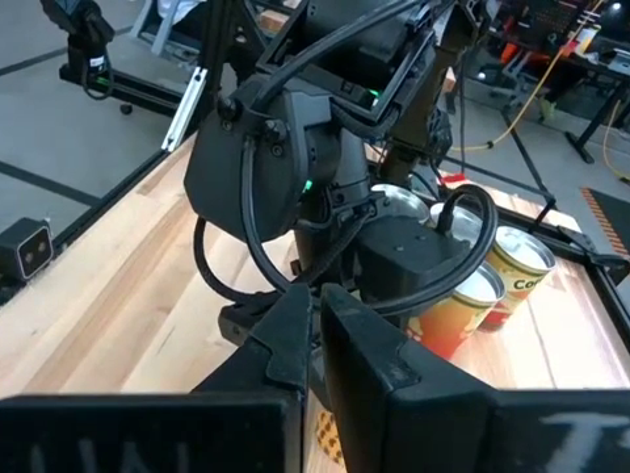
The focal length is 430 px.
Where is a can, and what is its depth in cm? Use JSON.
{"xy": [520, 258], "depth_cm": 43.0}
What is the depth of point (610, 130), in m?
4.113
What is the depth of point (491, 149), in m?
3.474
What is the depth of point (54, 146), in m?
2.136
